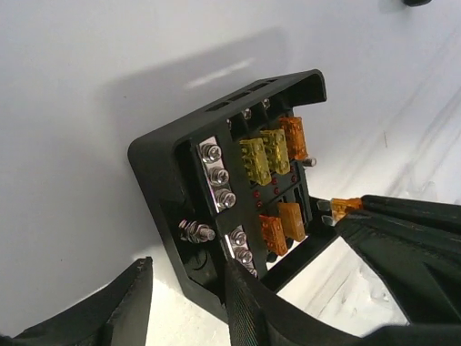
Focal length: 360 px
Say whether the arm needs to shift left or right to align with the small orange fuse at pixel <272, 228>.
right
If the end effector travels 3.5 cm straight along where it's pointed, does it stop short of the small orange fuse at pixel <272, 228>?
No
